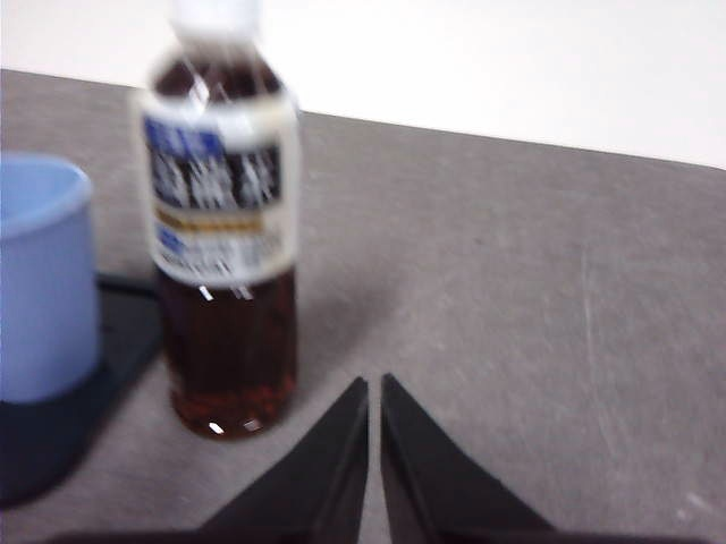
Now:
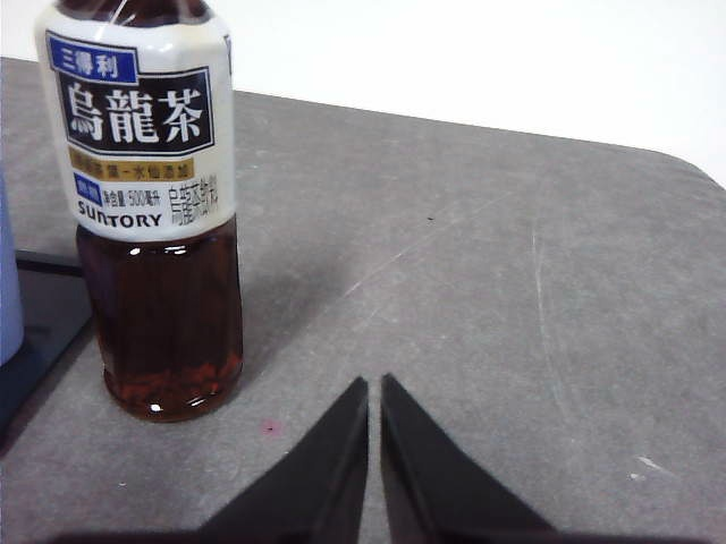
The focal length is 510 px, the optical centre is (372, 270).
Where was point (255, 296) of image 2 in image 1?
[307, 318]
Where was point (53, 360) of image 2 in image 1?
[131, 380]
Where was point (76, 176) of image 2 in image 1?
[161, 230]
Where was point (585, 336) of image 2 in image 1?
[634, 367]
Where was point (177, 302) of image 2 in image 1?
[243, 336]
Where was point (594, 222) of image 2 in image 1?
[648, 245]
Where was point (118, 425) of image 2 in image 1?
[187, 443]
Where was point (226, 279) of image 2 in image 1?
[286, 315]
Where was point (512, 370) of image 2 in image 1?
[557, 401]
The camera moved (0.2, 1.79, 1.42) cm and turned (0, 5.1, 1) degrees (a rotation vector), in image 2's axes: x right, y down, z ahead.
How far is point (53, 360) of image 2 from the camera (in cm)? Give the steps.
In image 1: (131, 380)
Lens distortion: small
Corrected for the turn = (131, 380) rotated by (0, -5.1, -1) degrees = (75, 390)
Disparity in y = 390 - 360 = 30 px
Pixels from centre = 390 - 270 = 120 px
Depth = (focal length * move down - pixels from centre * move ahead) / disparity = (510 * 1.79 - 120 * 1.42) / 30 = (912.9 - 170.4) / 30 = 742.5 / 30 = 24.8 cm
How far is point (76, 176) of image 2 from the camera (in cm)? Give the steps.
In image 1: (161, 230)
Lens distortion: small
Corrected for the turn = (161, 230) rotated by (0, -5.1, -1) degrees = (105, 233)
Disparity in y = 233 - 176 = 57 px
Pixels from centre = 233 - 270 = -37 px
Depth = (focal length * move down - pixels from centre * move ahead) / disparity = (510 * 1.79 - (-37) * 1.42) / 57 = (912.9 - (-52.54)) / 57 = 965.44 / 57 = 16.9 cm
